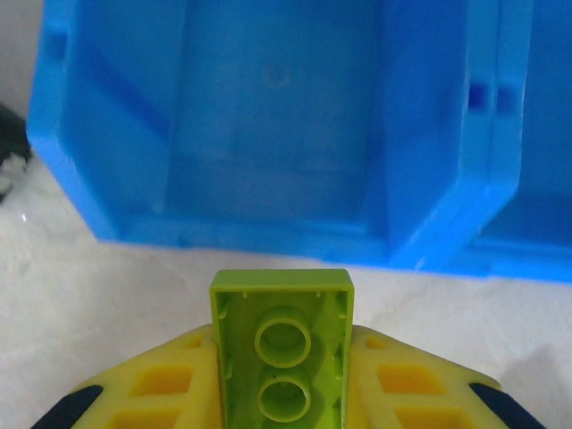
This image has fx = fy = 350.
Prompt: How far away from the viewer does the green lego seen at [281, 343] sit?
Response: Approximately 8.1 centimeters.

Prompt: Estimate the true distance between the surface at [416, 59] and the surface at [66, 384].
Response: Approximately 27.1 centimeters.

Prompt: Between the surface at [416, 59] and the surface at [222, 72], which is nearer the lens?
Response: The surface at [416, 59].

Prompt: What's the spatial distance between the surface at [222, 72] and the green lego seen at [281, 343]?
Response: Approximately 19.2 centimeters.

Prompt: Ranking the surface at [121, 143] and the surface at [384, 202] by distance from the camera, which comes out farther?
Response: The surface at [384, 202].

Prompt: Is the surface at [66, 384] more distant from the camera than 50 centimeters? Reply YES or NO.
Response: NO.

